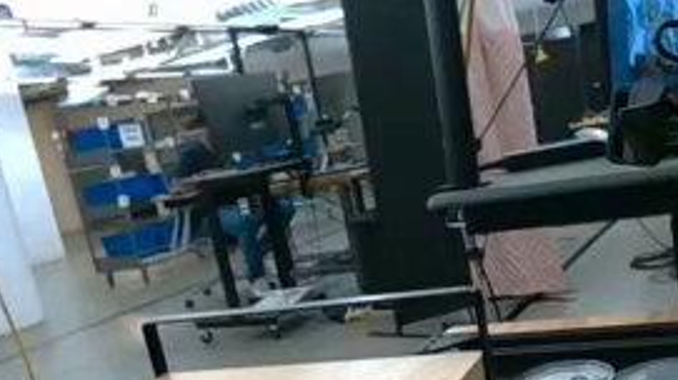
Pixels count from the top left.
Tell me how far it is between point 153,153 and point 236,378. Report lengths in meters. Answer: Approx. 5.79 metres
what is distance of point 439,71 to the camera
Report lengths in meters. Answer: Approx. 1.25 metres
From the viewpoint of this shot, is point 101,286 under 3 metres away? Answer: No
Compare the depth of point 584,191 and point 153,153; which is closer to the camera? Answer: Point 584,191
Which of point 659,333 and point 161,101 is at the greater distance from the camera? Answer: Point 161,101
How much distance separates the camera from point 236,378, in meters? Answer: Approx. 0.43 metres
Give an estimate of the distance between point 101,286 and point 659,333. Report lengths in meters. Answer: Approx. 5.95 metres
